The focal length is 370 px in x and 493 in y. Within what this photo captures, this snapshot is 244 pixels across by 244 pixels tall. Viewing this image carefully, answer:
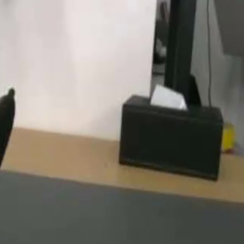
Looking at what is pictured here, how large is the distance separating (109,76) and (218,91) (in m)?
2.131

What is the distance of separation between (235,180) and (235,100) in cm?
225.3

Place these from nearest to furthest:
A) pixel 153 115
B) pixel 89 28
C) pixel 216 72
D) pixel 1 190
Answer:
pixel 1 190
pixel 153 115
pixel 89 28
pixel 216 72

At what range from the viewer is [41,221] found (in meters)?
0.496

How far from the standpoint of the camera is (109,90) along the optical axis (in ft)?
2.851

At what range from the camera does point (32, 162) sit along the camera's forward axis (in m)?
0.681

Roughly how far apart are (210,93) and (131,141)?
88.98 inches

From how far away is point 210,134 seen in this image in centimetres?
67.8

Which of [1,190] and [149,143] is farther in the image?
[149,143]

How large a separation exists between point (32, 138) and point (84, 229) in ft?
1.208

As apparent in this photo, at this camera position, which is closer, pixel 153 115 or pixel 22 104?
pixel 153 115

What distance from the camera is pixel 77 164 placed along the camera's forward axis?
0.695 metres

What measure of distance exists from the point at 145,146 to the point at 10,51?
388 mm

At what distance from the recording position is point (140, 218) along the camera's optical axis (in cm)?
52.5

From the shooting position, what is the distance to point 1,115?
119 mm

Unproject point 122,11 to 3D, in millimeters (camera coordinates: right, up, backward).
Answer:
(0, 190, -844)

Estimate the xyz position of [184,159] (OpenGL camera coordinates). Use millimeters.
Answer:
(119, -54, -693)

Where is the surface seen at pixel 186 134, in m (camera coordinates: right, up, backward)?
(0.122, -0.017, -0.686)

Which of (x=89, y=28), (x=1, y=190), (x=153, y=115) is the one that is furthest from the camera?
(x=89, y=28)

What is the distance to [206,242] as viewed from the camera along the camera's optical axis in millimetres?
483

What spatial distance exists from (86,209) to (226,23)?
5.674 ft

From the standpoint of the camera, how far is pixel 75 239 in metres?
0.462

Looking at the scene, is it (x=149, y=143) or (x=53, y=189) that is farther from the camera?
(x=149, y=143)
